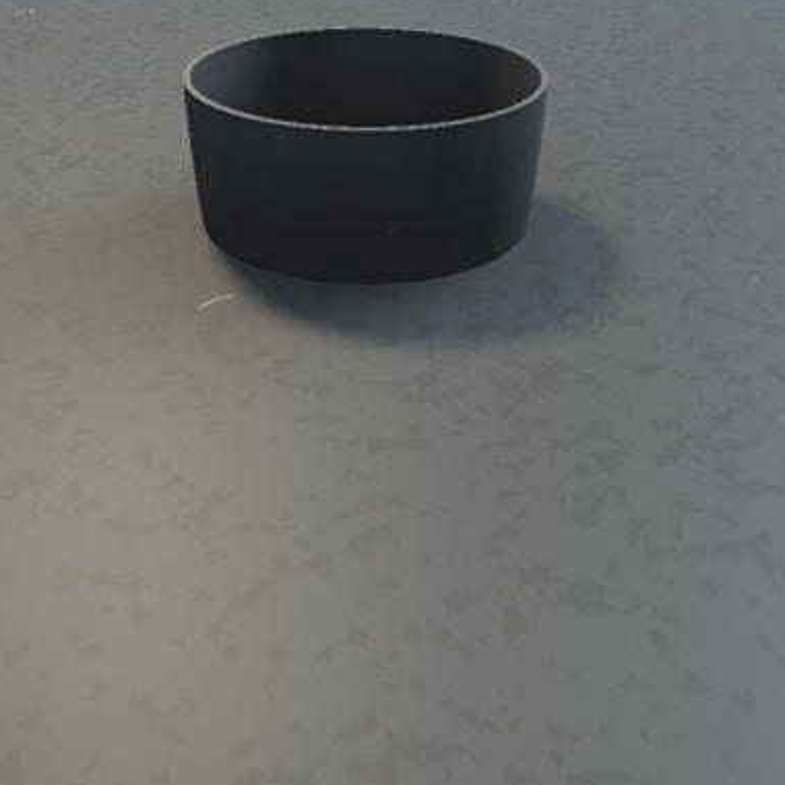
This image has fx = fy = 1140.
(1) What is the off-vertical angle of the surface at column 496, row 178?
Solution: about 3 deg
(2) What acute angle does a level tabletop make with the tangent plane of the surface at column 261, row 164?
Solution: about 87 deg
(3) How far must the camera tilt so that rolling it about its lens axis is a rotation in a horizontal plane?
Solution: about 58 deg
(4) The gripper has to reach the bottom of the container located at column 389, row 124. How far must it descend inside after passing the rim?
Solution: about 3.6 centimetres
